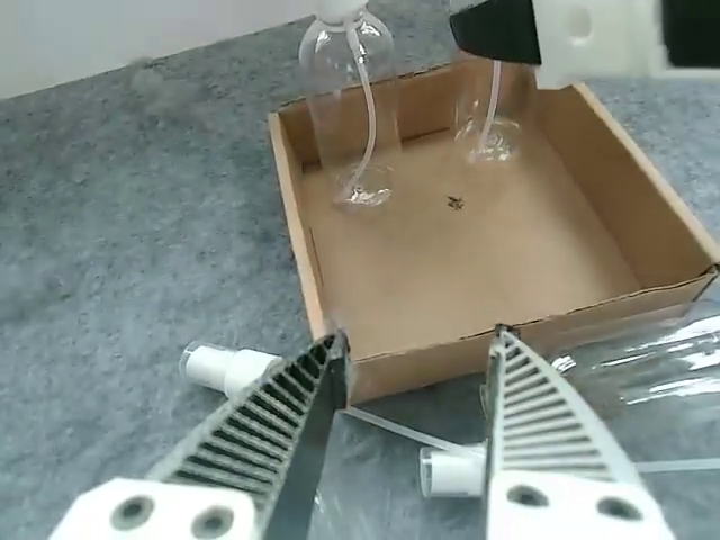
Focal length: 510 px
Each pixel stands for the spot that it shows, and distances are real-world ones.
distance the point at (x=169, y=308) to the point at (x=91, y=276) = 5 cm
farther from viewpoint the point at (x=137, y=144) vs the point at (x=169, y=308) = The point at (x=137, y=144)
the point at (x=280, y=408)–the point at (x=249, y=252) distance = 17 cm
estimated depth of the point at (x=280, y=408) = 10 cm
